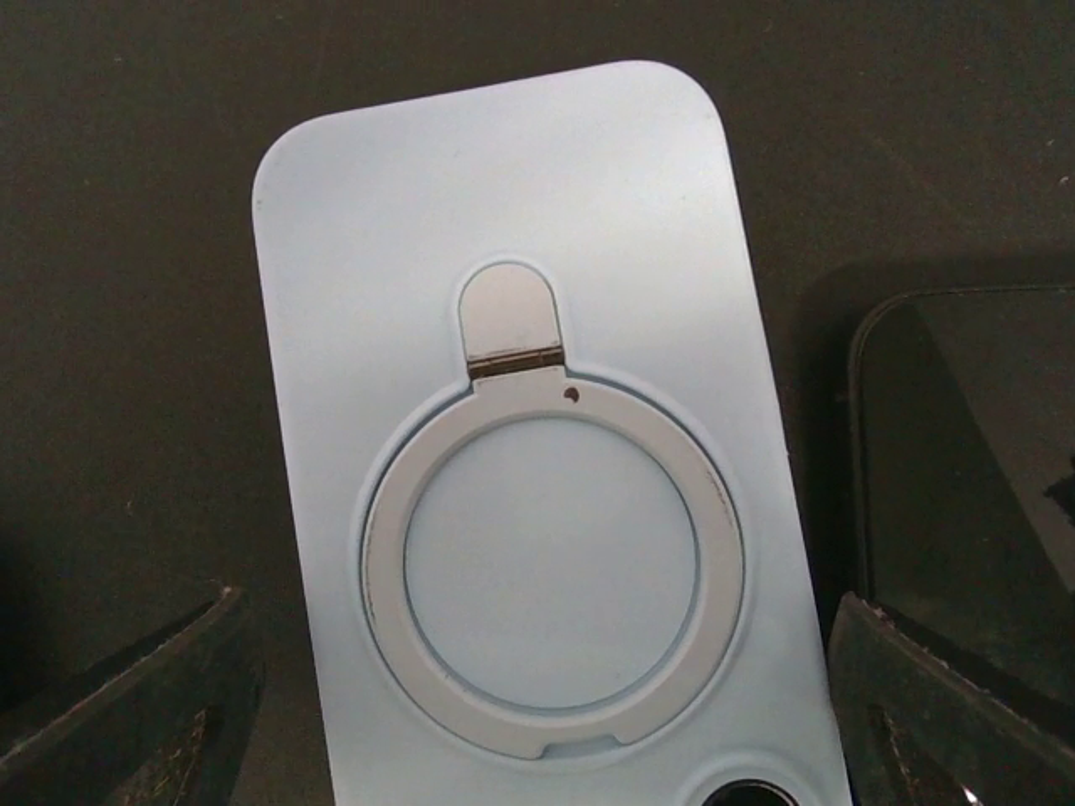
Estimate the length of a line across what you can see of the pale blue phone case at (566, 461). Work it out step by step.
True span ≈ 7.5 cm
Endpoints: (294, 509), (780, 425)
Span in the image = √((780 - 294)² + (509 - 425)²) = 493 px
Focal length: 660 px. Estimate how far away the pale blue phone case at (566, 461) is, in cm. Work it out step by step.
Depth = focal length · true span / span in the image = 660 · 7.5 / 493 = 10.0 cm
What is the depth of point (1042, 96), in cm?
10.8
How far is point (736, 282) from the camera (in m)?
0.100
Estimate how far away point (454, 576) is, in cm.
9.9
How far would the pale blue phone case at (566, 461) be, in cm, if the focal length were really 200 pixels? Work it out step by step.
Depth = focal length · true span / span in the image = 200 · 7.5 / 493 = 3.0 cm
